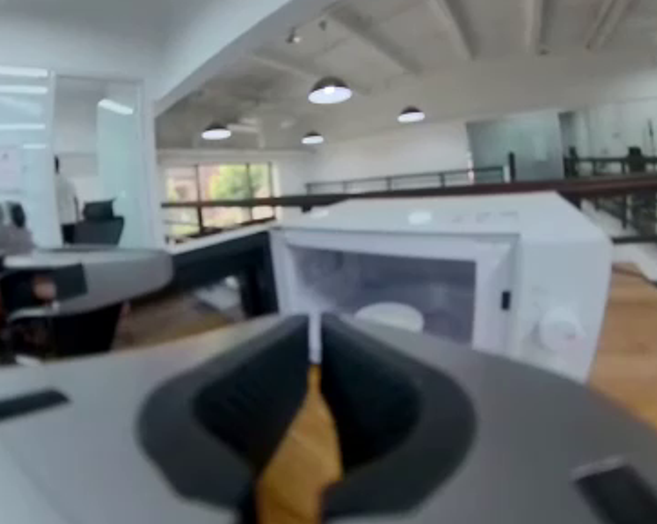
The camera sees the spot at pixel (147, 80) at a depth of 7 feet.
The extra depth of the spot at pixel (559, 82) over the spot at pixel (64, 126) is 4 feet.
The estimated depth of the spot at pixel (233, 193) from the camera is 17 feet.
The distance between the camera and the spot at pixel (434, 127) comes out to 15 feet.
The real-world distance between the spot at pixel (434, 127) and the spot at pixel (358, 350) is approximately 18 feet.
